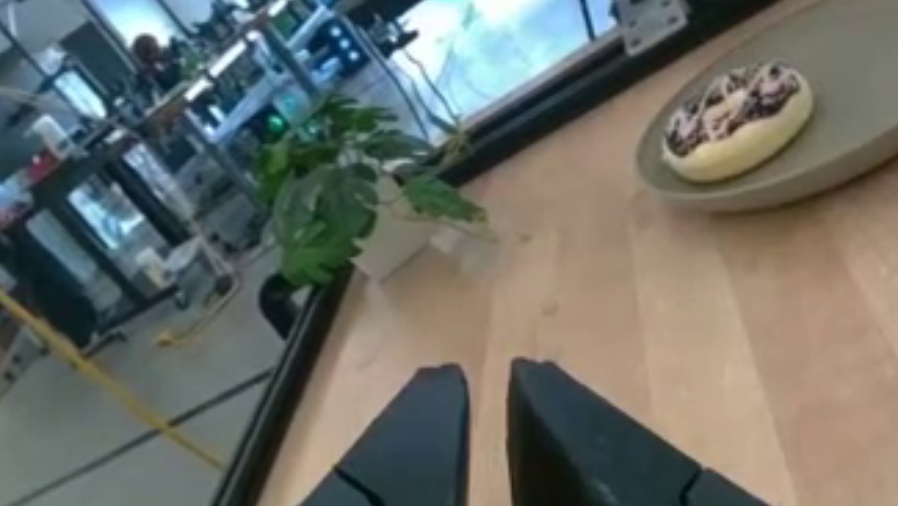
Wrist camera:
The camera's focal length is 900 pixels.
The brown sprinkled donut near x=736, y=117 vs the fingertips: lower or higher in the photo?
higher
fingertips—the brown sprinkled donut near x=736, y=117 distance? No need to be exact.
40cm
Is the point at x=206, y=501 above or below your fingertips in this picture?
below
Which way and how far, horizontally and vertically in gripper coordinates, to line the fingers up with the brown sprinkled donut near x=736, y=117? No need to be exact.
17cm right; 5cm down
